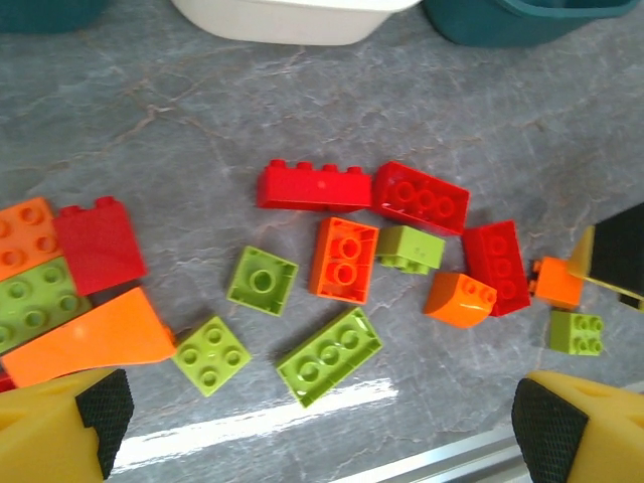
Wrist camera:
viewer distance to the long red brick seen at (313, 186): 0.22 m.
the point at (243, 82) depth from viewpoint: 0.25 m.
the point at (15, 363) distance from viewpoint: 0.17 m.
estimated depth of the point at (147, 268): 0.22 m.
the point at (28, 281) depth (from camera): 0.19 m.
camera-to-point at (91, 145) distance: 0.22 m.
the point at (384, 159) depth: 0.28 m.
distance from the long red brick seen at (313, 186) to the point at (15, 363): 0.16 m.
